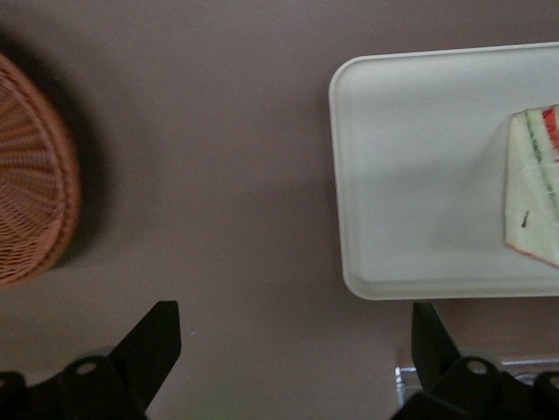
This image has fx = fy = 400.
side-to-side offset of the reddish-brown basket seen at x=31, y=185 from fingertips
Reply in plain English.
Answer: 31.3 centimeters to the left to line up with the reddish-brown basket seen at x=31, y=185.
Question for the scene: gripper goes 7.4 centimeters ahead in its facing direction — is the sandwich seen at x=557, y=187 still beyond it? True or false?
Answer: true
Distance of the reddish-brown basket seen at x=31, y=185 from the lens? Answer in a sentence.
Answer: It's 43.1 centimeters away.
Before grasping the sandwich seen at x=557, y=187, what lateral and vertical alignment move is needed? Reply in plain English.
Answer: Needs 20.5 centimeters to the right and 1.9 centimeters up to point at the sandwich seen at x=557, y=187.
What lateral correction lines the TCP up with the cream tray seen at x=418, y=185? Tell me briefly.
Answer: Estimate: 10.6 centimeters to the right.
For the gripper to line up with the cream tray seen at x=418, y=185, what vertical move in the gripper's frame is needed? Answer in a sentence.
Answer: Shift 0.8 centimeters up to line up.
